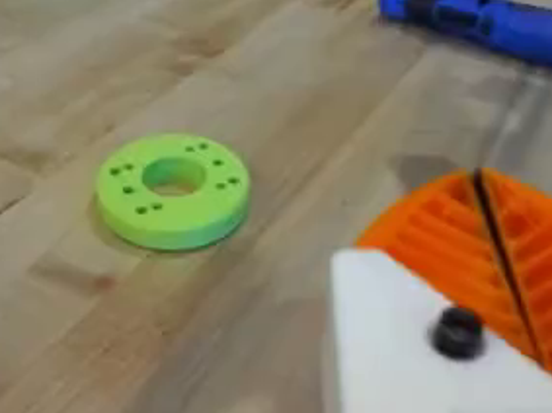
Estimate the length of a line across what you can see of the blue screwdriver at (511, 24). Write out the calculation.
True size ≈ 3.9 cm
Edge pixels: (505, 52), (516, 5)
Size in pixels = √((516 − 505)² + (52 − 5)²) = 48 px
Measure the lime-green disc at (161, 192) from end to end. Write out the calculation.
True size ≈ 8.5 cm
Edge pixels: (96, 192), (248, 192)
Size in pixels = 248 − 96 = 152 px
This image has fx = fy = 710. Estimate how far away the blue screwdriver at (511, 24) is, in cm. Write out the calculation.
Distance from the camera = focal length × true size / size in pixels = 710 × 3.9 / 48 = 57.7 cm
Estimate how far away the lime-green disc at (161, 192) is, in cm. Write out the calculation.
Distance from the camera = focal length × true size / size in pixels = 710 × 8.5 / 152 = 39.7 cm
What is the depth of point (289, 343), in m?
0.351
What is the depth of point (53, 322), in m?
0.348
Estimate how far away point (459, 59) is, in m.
0.599
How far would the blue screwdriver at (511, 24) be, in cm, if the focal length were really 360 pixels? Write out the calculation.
Distance from the camera = focal length × true size / size in pixels = 360 × 3.9 / 48 = 29.2 cm
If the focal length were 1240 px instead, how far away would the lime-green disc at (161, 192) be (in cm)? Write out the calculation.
Distance from the camera = focal length × true size / size in pixels = 1240 × 8.5 / 152 = 69.3 cm
